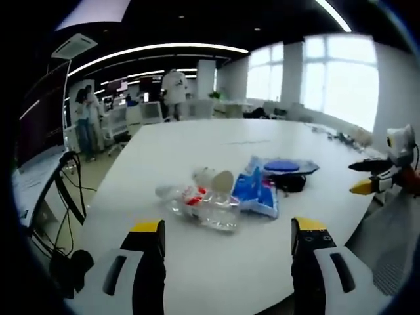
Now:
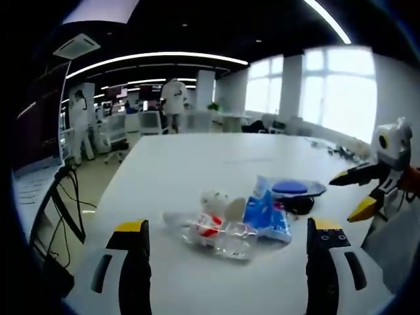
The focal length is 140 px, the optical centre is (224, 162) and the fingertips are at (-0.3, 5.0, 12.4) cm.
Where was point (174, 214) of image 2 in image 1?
[165, 187]
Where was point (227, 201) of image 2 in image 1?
[213, 174]
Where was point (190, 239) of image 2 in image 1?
[180, 211]
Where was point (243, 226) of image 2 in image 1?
[227, 196]
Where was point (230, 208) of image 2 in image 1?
[216, 180]
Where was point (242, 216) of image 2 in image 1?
[231, 190]
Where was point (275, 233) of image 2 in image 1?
[261, 207]
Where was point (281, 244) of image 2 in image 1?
[268, 218]
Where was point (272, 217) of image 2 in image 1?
[259, 192]
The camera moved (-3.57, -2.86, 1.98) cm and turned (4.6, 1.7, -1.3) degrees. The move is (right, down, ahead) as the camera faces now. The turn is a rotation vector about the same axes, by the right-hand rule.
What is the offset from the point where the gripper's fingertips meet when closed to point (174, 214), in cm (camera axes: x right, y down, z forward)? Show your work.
Match in image 1: (165, 187)
Lens distortion: small
Without the rotation = (165, 187) rotated by (-4.6, -1.7, 1.3) degrees = (158, 198)
Shift in x = 158 - 174 = -16 px
Pixels from centre = 158 - 224 = -66 px
Depth = (focal length × move right - pixels from centre × move ahead) / shift = (140 × (-3.57) - (-66) × 1.98) / (-16) = (-499.8 - (-130.68)) / (-16) = -369.12 / (-16) = 23.1 cm
Right of the camera ≈ -9.1 cm
Down from the camera ≈ 9.6 cm
From the fingertips = (right, down, depth) - fingertips = (-9.1, 9.6, 23.1) - (-0.3, 5.0, 12.4) = (-8.8, 4.6, 10.7) cm
Would closing now pinch that exact spot? no
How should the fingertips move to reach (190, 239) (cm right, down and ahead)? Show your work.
Match in image 1: (180, 211)
Lens distortion: large, but it mostly cancels out here
Without the rotation = (180, 211) rotated by (-4.6, -1.7, 1.3) degrees = (173, 223)
Shift in x = 173 - 190 = -17 px
Pixels from centre = 173 - 224 = -51 px
Depth = (focal length × move right - pixels from centre × move ahead) / shift = (140 × (-3.57) - (-51) × 1.98) / (-17) = (-499.8 - (-100.98)) / (-17) = -398.82 / (-17) = 23.5 cm
Right of the camera ≈ -6.5 cm
Down from the camera ≈ 15.0 cm
From the fingertips = (right, down, depth) - fingertips = (-6.5, 15.0, 23.5) - (-0.3, 5.0, 12.4) = (-6.2, 10.0, 11.1) cm
Would closing now pinch that exact spot? no
